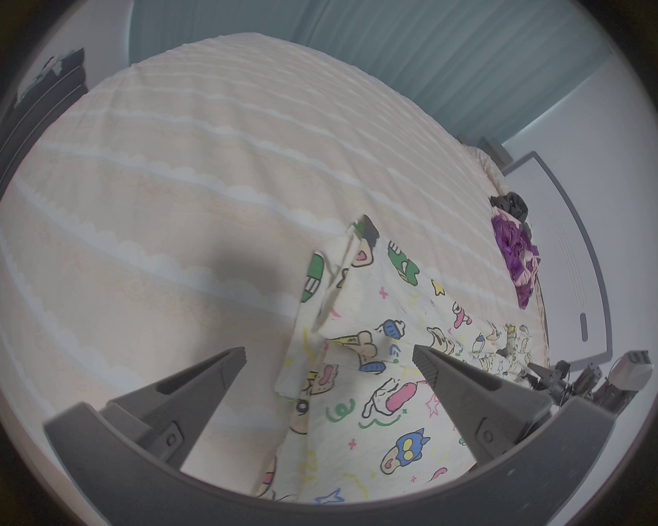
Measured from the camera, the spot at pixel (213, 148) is 13.5 cm away.
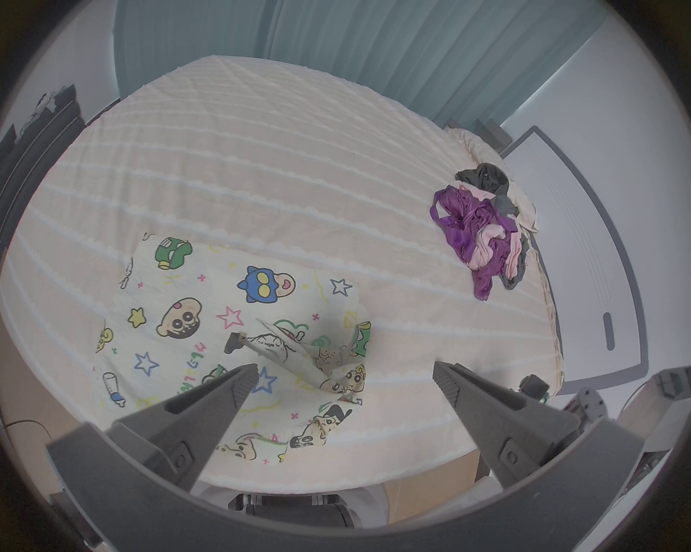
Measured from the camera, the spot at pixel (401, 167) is 44.8 cm away.
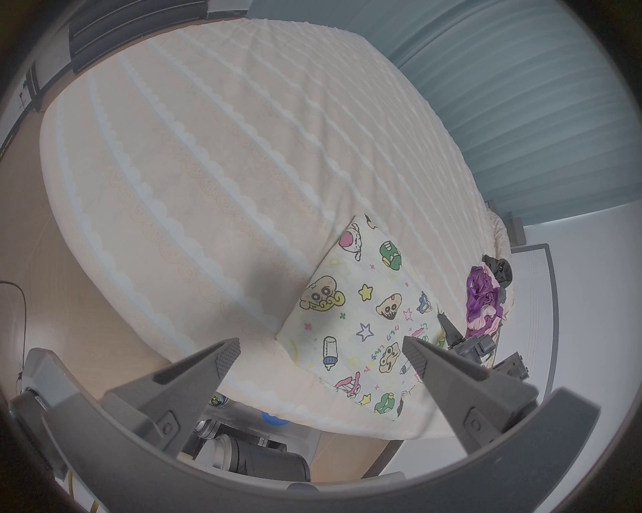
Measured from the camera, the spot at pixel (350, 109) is 30.8 cm away.
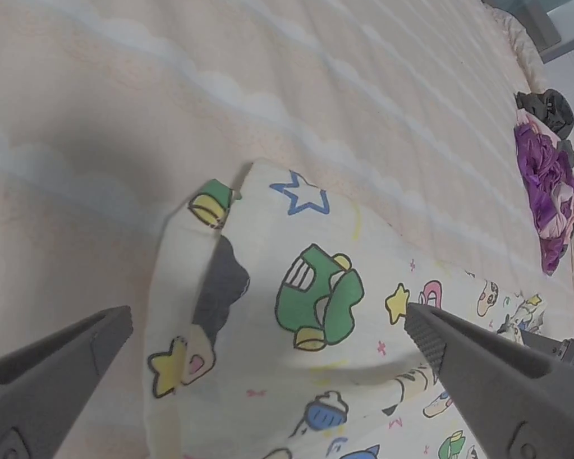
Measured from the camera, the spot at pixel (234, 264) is 11.4 cm away.
